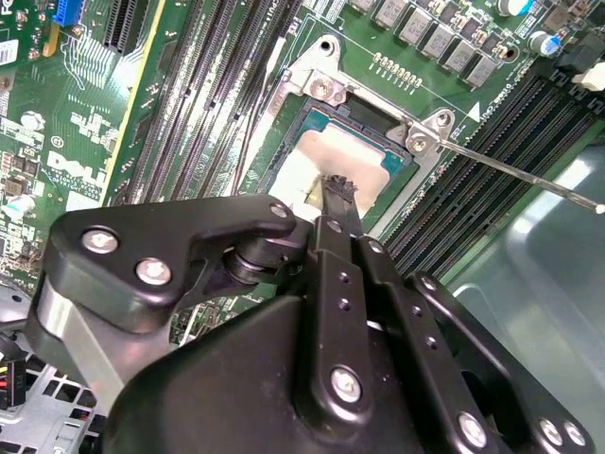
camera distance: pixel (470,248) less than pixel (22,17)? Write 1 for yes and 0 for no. 0
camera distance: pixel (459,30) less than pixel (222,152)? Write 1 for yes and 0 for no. 1
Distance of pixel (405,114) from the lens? I'd say 5.9 inches.
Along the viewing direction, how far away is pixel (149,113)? The camera is 5.6 inches from pixel (149,113).
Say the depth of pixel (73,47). Roughly 5.5 inches.
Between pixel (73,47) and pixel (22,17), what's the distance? About 1.2 inches apart.
